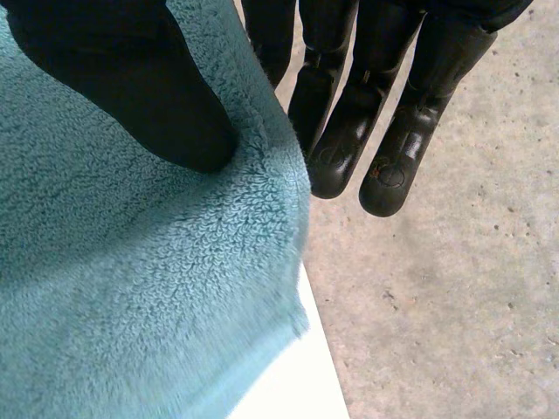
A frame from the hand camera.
**Where along the depth axis is the spot at (555, 331), counting from the camera? Round it. Write numbers in words.**
Forty-two centimetres

**Where along the depth axis is the spot at (538, 78), counting from the camera? Round it. Write numbers in words.**
Forty-two centimetres

**Where along the depth axis is the spot at (479, 315), counting from the camera? Round it. Write numbers in words.**
Forty-four centimetres

**Where along the depth axis is the spot at (464, 147), counting from the camera? Round it. Write numbers in words.**
Forty-five centimetres

**Where along the depth axis is the spot at (329, 209), counting from the camera? Round it. Write numbers in words.**
Fifty-one centimetres

**Where along the depth axis is the spot at (436, 312), counting from the camera? Round it. Write numbers in words.**
Forty-six centimetres

